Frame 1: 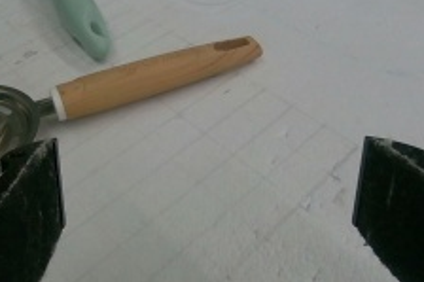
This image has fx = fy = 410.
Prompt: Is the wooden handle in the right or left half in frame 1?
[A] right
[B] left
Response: B

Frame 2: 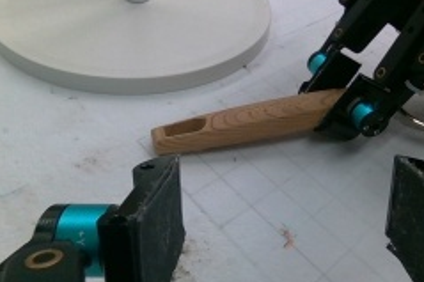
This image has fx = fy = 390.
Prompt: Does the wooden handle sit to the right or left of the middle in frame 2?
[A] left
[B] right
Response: B

